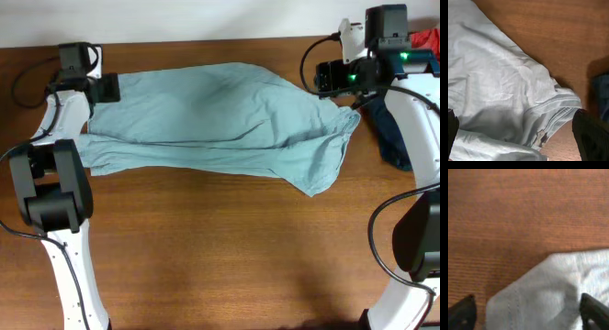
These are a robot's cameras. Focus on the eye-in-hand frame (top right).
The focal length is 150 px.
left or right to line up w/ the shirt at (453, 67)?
left
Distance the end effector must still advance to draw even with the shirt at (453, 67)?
0.199 metres
